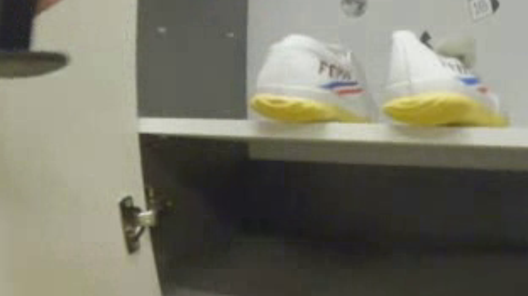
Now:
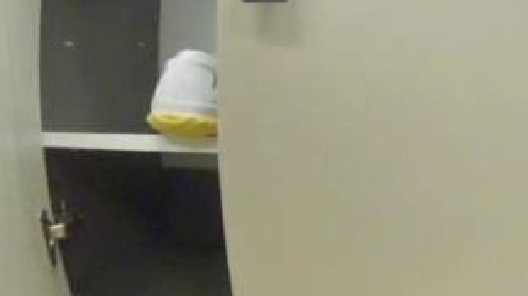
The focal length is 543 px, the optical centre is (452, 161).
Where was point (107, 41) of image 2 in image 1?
[199, 29]
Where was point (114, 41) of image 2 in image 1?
[205, 29]
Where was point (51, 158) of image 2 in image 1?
[145, 143]
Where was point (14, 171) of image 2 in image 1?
[102, 155]
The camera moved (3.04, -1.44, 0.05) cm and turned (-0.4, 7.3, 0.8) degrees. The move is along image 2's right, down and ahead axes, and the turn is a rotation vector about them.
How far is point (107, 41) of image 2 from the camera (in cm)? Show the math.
Same point in image 1: (199, 29)
Lens distortion: too large to triangulate
Estimated depth: about 52.9 cm
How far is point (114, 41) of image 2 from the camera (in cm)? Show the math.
Same point in image 1: (205, 29)
Lens distortion: too large to triangulate
Estimated depth: about 54.4 cm
